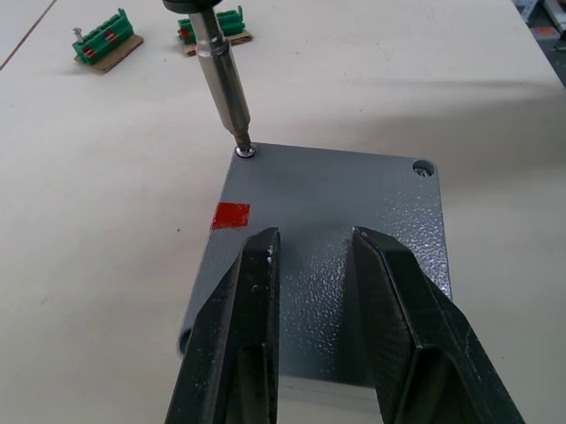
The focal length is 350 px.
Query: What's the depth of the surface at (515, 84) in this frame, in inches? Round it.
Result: 9 in
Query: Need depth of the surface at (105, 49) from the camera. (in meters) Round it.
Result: 0.24 m
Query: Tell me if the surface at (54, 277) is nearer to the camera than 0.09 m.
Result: no
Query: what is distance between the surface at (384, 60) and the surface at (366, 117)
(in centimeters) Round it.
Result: 7 cm
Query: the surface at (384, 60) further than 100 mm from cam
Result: yes
